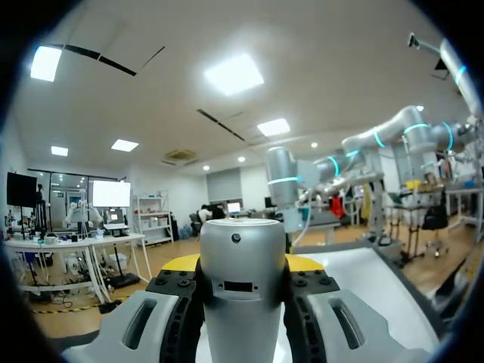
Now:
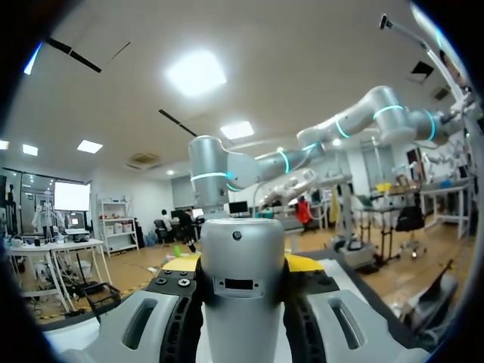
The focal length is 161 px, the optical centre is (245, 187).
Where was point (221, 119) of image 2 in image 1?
[258, 116]
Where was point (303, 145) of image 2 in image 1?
[347, 151]
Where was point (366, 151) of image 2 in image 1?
[396, 147]
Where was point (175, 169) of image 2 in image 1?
[211, 165]
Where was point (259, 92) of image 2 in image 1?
[295, 91]
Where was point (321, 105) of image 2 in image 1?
[353, 102]
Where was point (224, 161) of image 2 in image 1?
[295, 168]
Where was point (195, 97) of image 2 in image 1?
[233, 96]
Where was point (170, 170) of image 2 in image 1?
[206, 166]
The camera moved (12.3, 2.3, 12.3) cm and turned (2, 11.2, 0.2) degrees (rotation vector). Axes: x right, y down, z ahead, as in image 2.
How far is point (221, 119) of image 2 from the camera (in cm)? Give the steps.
In image 1: (258, 116)
Lens distortion: too large to triangulate
Depth by eye ≈ 277.6 cm
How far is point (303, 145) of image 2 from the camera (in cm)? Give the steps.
In image 1: (347, 151)
Lens distortion: too large to triangulate
Depth by eye ≈ 64.9 cm
